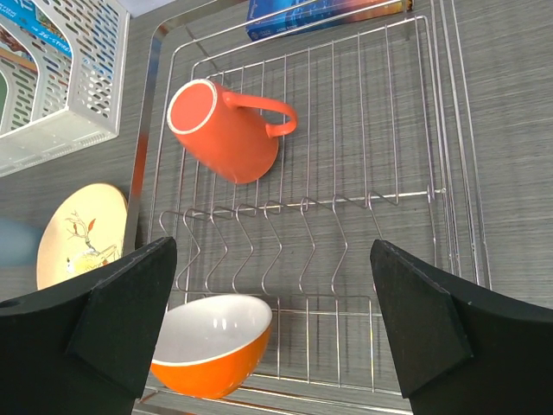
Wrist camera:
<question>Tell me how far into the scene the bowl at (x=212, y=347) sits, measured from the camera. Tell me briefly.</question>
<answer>Close to 30.7 cm.</answer>
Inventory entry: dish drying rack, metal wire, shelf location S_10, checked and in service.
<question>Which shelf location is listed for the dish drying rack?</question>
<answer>Shelf location S_10</answer>
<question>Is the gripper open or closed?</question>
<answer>It is open.</answer>
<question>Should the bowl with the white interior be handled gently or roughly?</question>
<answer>Gently</answer>
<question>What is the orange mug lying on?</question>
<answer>The orange mug is lying on a metal wire rack.</answer>
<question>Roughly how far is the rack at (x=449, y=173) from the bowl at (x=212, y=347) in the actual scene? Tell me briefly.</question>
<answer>Best guess: 27.6 cm.</answer>
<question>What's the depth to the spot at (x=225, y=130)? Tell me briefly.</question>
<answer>30.8 cm from the camera.</answer>
